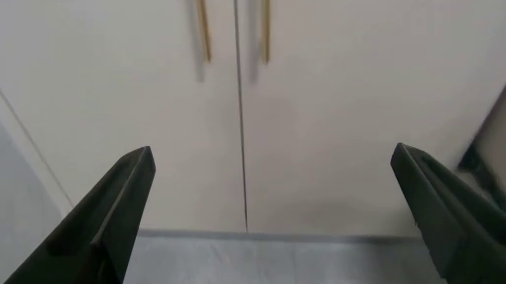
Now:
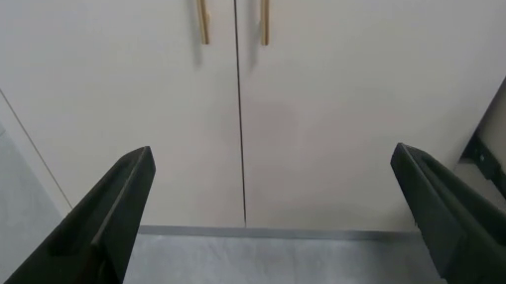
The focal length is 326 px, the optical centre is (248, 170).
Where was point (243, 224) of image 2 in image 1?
[244, 228]
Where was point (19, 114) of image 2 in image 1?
[25, 124]
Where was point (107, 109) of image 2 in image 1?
[111, 119]
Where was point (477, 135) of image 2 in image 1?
[474, 145]
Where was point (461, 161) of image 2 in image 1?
[459, 169]
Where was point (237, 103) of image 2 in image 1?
[239, 114]
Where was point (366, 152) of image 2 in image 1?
[365, 160]
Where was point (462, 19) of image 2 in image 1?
[460, 35]
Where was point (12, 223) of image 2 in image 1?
[19, 229]
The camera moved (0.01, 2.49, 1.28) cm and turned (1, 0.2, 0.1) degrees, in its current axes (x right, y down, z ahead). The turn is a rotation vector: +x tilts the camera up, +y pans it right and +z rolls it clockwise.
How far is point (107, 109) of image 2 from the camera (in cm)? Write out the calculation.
In image 1: (111, 119)
Lens distortion: small
Without the rotation = (111, 119) rotated by (-1, -0.2, -0.1) degrees = (110, 125)
Parallax in y = 125 - 109 = 16 px
Pixels from centre = 125 - 170 = -45 px
Depth = (focal length × move down - pixels from centre × move ahead) / parallax = (326 × 2.49 - (-45) × 1.28) / 16 = (811.74 - (-57.6)) / 16 = 869.34 / 16 = 54.3 cm
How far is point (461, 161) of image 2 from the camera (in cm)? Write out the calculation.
In image 1: (459, 169)
Lens distortion: small
Without the rotation = (459, 169) rotated by (-1, -0.2, -0.1) degrees = (457, 174)
Parallax in y = 174 - 161 = 13 px
Pixels from centre = 174 - 170 = 4 px
Depth = (focal length × move down - pixels from centre × move ahead) / parallax = (326 × 2.49 - 4 × 1.28) / 13 = (811.74 - 5.12) / 13 = 806.62 / 13 = 62.0 cm
